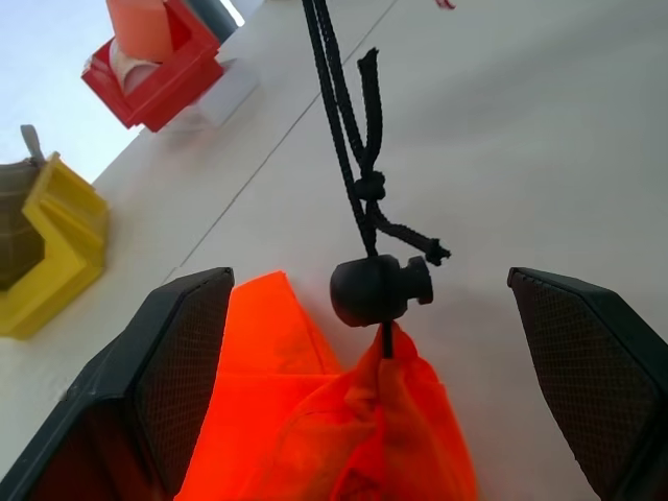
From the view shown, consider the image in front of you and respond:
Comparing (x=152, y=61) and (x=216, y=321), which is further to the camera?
(x=152, y=61)

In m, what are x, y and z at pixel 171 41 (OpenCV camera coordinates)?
(-0.158, -0.207, 0.397)

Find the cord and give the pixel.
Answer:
(336, 94)

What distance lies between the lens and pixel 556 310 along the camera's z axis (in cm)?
8.2

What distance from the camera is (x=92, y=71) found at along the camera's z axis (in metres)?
0.396

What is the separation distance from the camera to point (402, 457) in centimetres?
9.2

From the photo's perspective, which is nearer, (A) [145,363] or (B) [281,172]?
(A) [145,363]

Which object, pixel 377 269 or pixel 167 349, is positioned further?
pixel 377 269

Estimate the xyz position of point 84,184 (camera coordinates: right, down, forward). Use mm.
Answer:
(-264, -73, 432)

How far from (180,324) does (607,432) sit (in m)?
0.073

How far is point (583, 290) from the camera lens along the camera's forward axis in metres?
0.076

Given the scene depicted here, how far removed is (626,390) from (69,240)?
15.09 inches

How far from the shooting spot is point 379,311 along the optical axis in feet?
0.293

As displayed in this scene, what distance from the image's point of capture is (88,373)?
0.198 ft

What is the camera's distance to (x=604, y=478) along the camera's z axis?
6.7 centimetres

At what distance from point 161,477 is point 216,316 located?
0.034 metres

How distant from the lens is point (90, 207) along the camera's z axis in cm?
41.7

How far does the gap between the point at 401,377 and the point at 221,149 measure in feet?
1.091
